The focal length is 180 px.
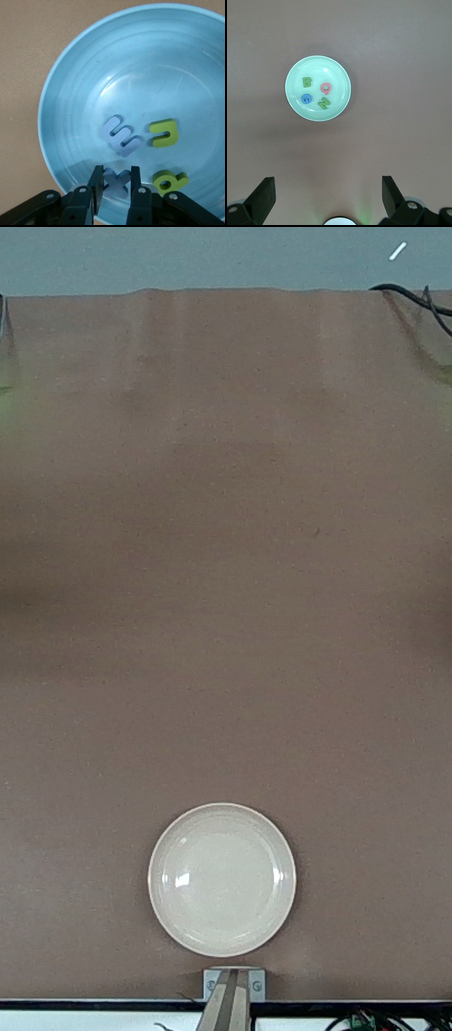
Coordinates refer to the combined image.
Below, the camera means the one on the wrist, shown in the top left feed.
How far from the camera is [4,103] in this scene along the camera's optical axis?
0.19 metres

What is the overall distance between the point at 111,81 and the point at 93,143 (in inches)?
2.49

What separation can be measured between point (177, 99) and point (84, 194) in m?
0.11

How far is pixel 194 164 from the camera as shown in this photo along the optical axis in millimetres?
169

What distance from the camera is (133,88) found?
6.30 inches

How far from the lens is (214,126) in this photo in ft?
0.52

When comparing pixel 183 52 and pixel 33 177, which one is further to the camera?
pixel 33 177

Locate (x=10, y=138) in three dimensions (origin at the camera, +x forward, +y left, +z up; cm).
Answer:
(19.8, 10.6, -2.8)

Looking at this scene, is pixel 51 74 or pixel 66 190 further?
pixel 66 190

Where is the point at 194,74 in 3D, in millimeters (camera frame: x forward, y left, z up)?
(149, -69, 32)

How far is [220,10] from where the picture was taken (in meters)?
0.14

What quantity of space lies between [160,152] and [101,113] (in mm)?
68

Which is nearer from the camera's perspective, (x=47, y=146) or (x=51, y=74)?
(x=51, y=74)

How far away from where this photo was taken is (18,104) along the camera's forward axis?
0.19 metres

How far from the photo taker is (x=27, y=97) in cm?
18.3

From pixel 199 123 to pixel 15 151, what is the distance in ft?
0.62

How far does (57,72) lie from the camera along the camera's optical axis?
0.15m
